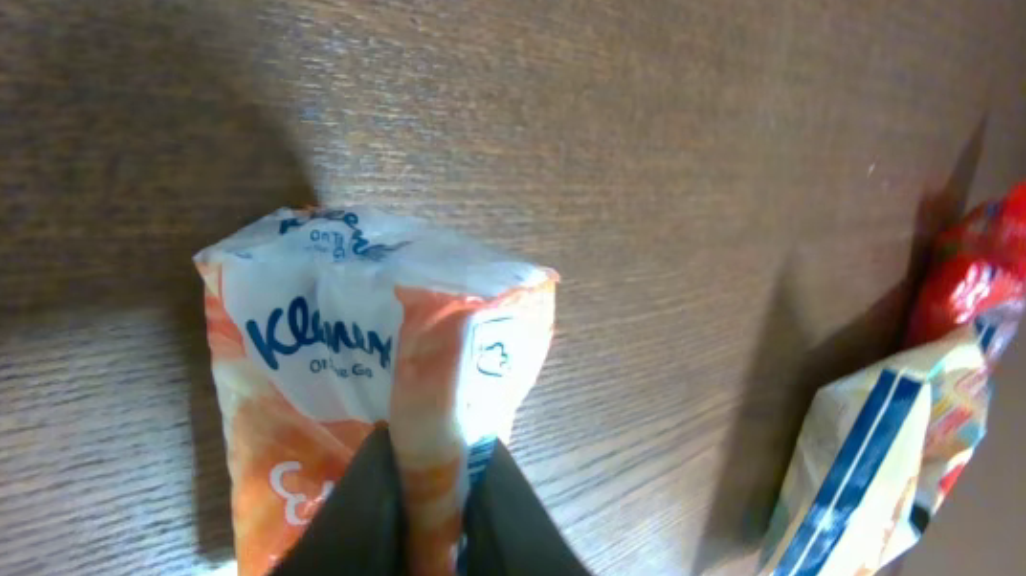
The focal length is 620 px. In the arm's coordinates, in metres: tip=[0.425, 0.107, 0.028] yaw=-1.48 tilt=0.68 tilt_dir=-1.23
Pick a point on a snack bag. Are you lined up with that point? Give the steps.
Snack bag: pixel (379, 322)
Spot straight below the gripper: (319, 377)
Offset right in the picture ≈ -0.011 m (measured parallel to the ground, though from here the point appears right of the landing spot)
Offset up in the picture ≈ 0.028 m
Picture right, in the arm's axes = (cos(yaw), sin(yaw)) = (cos(-1.48), sin(-1.48)) = (0.091, -0.996)
Picture up, in the arm's axes = (-sin(yaw), cos(yaw)) = (0.996, 0.091)
Move = offset right × picture right + offset up × picture up = -0.011 × (0.091, -0.996) + 0.028 × (0.996, 0.091) = (0.027, 0.014) m
Goal = tip + move = (0.425, 0.107) + (0.027, 0.014) = (0.452, 0.121) m
Distance to move = √(0.027² + 0.014²) = 0.030 m
Lined up (within 0.02 m)? 0.030 ≥ 0.02, so no
